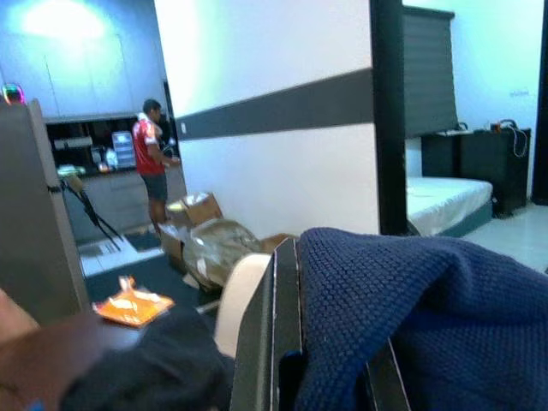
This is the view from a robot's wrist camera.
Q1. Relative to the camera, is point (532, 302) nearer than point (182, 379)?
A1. yes

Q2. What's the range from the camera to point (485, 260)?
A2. 7.8 centimeters.

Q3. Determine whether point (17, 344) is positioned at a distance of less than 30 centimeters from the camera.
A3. no

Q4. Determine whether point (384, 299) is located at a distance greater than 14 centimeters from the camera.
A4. no

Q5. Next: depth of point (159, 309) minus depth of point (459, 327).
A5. Point (159, 309) is farther by 71.8 centimeters.

